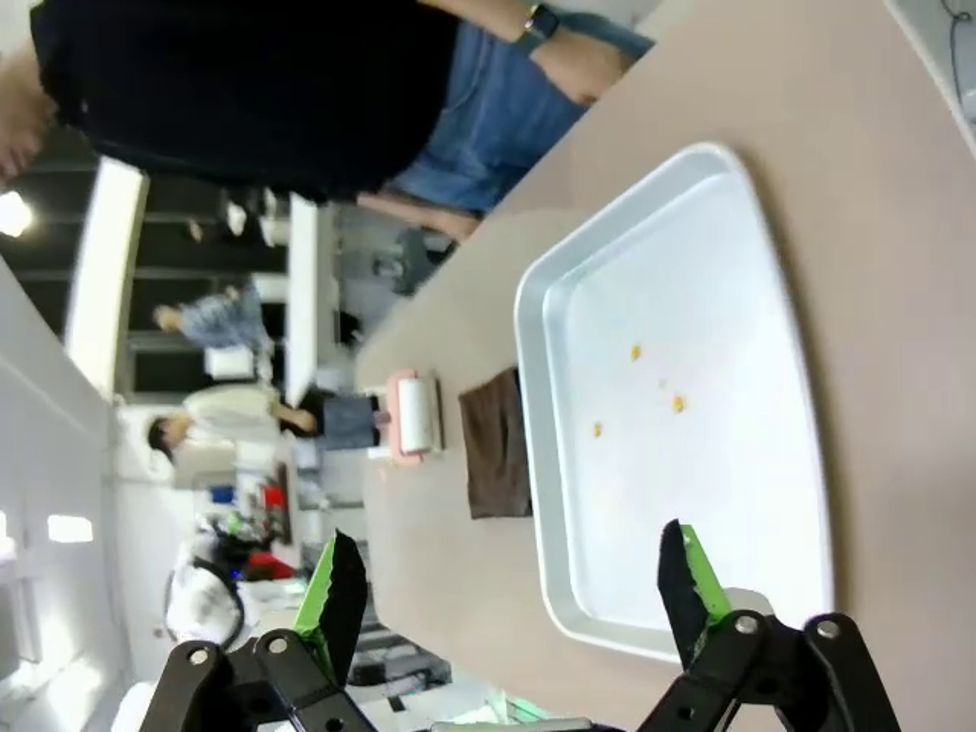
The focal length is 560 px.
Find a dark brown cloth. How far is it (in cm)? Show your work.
Location: (499, 494)
Opposite edges: (489, 382), (501, 516)
Size in pixels = √((501 - 489)² + (516 - 382)²) = 135 px
Actual size ≈ 15.5 cm
Distance from the camera = focal length · actual size / size in pixels = 560 · 15.5 / 135 = 64.3 cm
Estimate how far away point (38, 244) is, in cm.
361.0
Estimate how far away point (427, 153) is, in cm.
70.9
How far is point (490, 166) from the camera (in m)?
0.735
